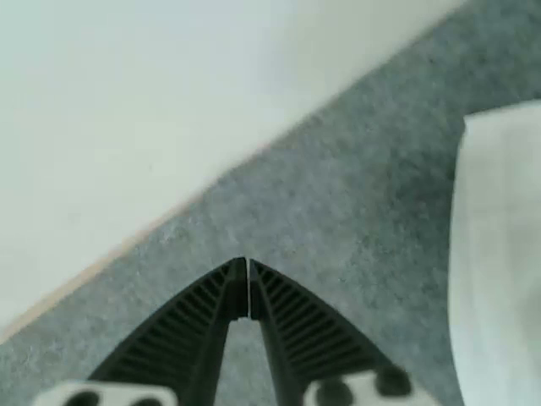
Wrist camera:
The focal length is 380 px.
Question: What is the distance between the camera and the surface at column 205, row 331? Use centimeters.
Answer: 9.6cm.

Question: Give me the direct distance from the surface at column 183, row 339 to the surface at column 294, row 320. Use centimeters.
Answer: 2.9cm.

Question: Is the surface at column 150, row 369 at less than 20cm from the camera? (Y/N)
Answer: Y.

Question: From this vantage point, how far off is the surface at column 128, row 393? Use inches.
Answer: 2.9in.

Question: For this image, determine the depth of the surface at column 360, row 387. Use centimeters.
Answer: 7.4cm.

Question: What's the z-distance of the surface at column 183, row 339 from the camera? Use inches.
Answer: 3.7in.

